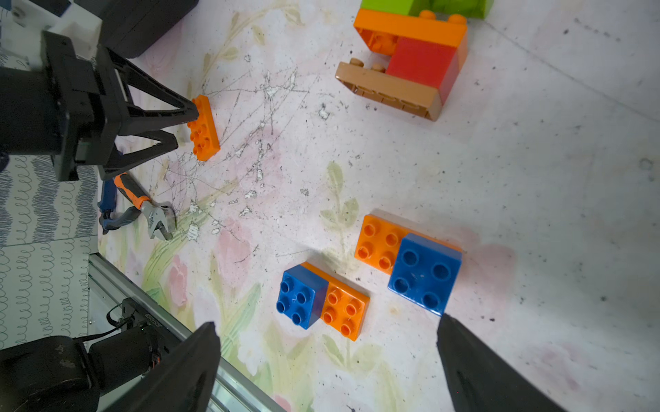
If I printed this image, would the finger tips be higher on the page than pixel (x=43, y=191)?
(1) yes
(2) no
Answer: 2
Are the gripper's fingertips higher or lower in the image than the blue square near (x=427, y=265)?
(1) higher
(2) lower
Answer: 2
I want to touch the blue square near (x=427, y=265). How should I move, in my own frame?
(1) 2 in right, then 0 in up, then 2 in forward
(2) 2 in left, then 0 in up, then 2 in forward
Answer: 1
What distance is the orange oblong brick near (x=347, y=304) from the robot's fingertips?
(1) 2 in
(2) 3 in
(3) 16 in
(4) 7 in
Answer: 2
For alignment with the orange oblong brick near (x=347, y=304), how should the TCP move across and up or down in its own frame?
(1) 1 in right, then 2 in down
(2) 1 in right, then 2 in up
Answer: 1
